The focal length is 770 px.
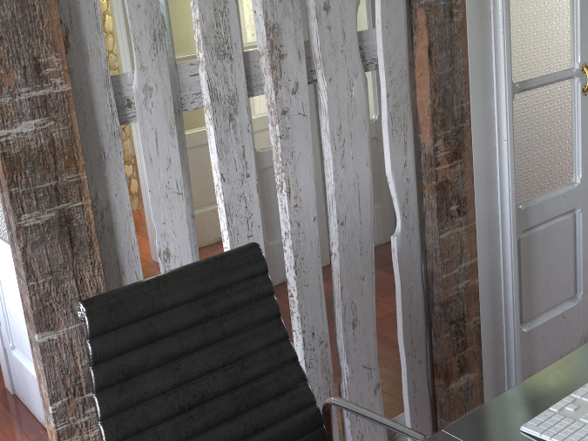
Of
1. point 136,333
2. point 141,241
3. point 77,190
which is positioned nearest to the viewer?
point 136,333

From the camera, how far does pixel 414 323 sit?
8.27 feet

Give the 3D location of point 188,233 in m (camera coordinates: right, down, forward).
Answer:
(-0.27, 0.03, 1.93)

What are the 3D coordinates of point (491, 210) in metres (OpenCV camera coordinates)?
(0.65, -0.04, 2.59)

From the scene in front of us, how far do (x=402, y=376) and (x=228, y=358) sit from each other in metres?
1.08

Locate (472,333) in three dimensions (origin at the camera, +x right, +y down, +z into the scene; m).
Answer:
(0.59, 0.37, 2.65)

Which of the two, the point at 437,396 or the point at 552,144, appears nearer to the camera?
the point at 437,396

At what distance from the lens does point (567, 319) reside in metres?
3.07

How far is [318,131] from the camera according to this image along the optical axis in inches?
163

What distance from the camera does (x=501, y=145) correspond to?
100 inches

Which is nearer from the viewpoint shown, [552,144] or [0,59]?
[0,59]

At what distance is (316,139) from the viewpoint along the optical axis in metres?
4.10

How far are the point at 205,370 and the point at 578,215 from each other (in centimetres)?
193

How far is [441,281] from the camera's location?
2499 mm

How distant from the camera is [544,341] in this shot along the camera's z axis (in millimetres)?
2999

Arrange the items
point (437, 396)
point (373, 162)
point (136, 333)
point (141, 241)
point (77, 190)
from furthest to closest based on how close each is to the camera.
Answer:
1. point (141, 241)
2. point (373, 162)
3. point (437, 396)
4. point (77, 190)
5. point (136, 333)

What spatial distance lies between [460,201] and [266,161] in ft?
5.25

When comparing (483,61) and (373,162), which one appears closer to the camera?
(483,61)

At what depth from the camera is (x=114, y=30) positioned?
7317 millimetres

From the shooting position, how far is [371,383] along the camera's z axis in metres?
2.45

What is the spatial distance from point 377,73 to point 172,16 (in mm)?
3269

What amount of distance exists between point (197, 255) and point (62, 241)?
1.30ft

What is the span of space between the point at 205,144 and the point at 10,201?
3.12 meters
